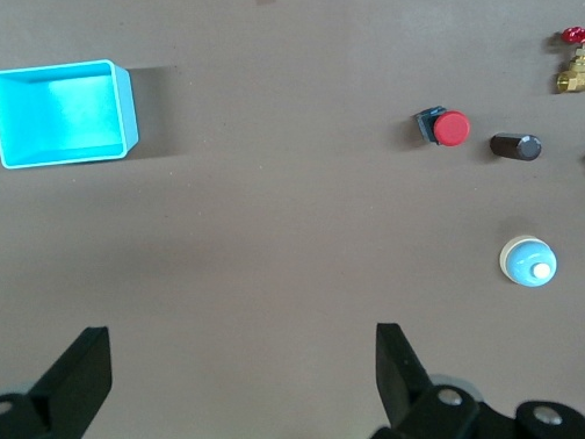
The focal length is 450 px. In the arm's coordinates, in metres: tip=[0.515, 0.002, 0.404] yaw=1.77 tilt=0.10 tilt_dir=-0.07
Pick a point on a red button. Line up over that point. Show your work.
Red button: at (452, 126)
Spot straight below the gripper: (274, 156)
Error right in the image ≈ 0.195 m
Error up in the image ≈ 0.042 m
Image right, in the arm's axes = (cos(yaw), sin(yaw)) = (cos(1.77), sin(1.77)) = (-0.198, 0.980)
Image up, in the arm's axes = (-sin(yaw), cos(yaw)) = (-0.980, -0.198)
Move = error right * image right + error up * image up = 0.195 * (-0.198, 0.980) + 0.042 * (-0.980, -0.198) = (-0.080, 0.183) m
Goal = tip + move = (0.515, 0.002) + (-0.080, 0.183) = (0.435, 0.185) m
Length of the move = sqrt((-0.080)^2 + 0.183^2) = 0.200 m
Lined up to begin with (within 0.02 m)? 0.200 >= 0.02, so no
